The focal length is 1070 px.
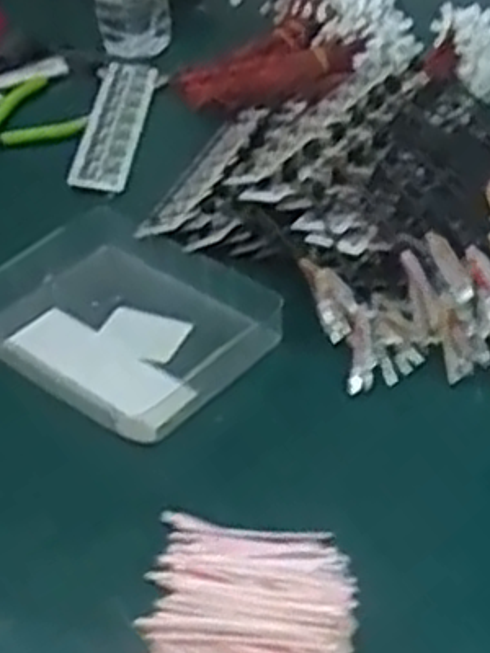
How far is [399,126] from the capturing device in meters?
0.774

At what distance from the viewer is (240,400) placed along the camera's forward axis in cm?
70.2

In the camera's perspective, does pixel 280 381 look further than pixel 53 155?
No

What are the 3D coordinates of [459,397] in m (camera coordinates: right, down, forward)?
(0.136, 0.045, 0.667)

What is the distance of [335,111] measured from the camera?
2.566 ft

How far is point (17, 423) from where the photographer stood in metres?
0.926

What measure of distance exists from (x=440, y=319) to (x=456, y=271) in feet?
0.104

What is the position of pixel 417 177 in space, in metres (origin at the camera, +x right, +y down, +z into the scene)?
(0.118, -0.102, 0.734)

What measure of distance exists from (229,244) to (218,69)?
0.217 m

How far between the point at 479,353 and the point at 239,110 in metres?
0.343

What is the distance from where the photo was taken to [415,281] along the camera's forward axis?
0.688m

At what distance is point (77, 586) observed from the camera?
999 millimetres

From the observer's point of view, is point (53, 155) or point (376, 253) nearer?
point (376, 253)

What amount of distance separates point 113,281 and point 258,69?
0.257m

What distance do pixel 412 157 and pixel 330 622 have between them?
35.8 centimetres

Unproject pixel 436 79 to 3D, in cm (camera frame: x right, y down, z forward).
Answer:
(14.1, -18.0, 78.8)

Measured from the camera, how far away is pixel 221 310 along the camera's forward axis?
2.406 feet

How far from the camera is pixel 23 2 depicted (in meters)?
1.047

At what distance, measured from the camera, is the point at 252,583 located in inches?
21.45

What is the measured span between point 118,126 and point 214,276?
0.222 metres
